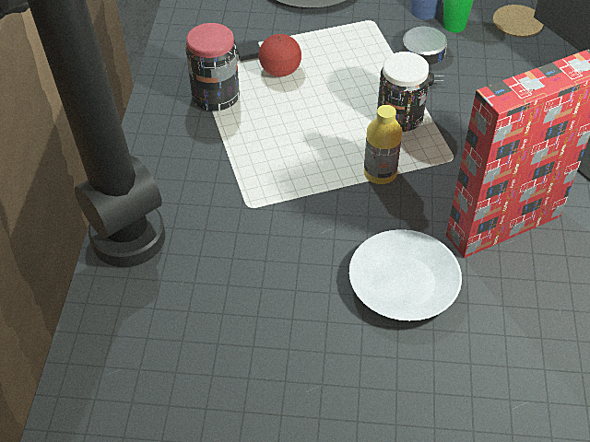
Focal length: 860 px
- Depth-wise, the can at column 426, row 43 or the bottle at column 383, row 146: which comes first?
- The bottle.
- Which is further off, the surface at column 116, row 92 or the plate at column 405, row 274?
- The surface at column 116, row 92.
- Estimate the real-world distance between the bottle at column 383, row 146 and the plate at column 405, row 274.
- 0.21 m.
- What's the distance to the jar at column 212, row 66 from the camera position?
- 1.49 m.
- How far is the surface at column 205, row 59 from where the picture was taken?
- 1.48 m.
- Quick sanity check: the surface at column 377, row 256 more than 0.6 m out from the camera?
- Yes.
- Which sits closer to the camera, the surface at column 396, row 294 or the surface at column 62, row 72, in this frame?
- The surface at column 62, row 72.
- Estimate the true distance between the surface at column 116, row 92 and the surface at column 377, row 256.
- 1.09 m.
